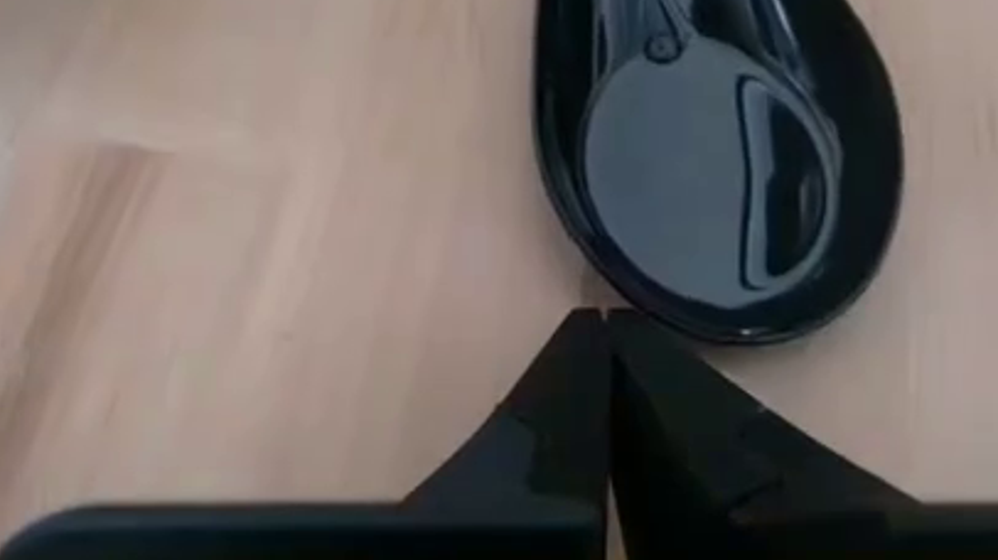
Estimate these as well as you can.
Query: In the camera on the hand, the teardrop plate at (714, 84) is how much up or down from the gripper center line?
(A) up 34 millimetres (B) down 34 millimetres
Result: (A)
Query: Need to know: does aligning with the teardrop plate at (714, 84) require a leftward move of the jaws?
(A) No (B) Yes
Result: (A)
Query: How far does the arm still need to advance before the fingertips are even with the teardrop plate at (714, 84)?
(A) 49 millimetres (B) 17 millimetres (C) 29 millimetres
Result: (B)
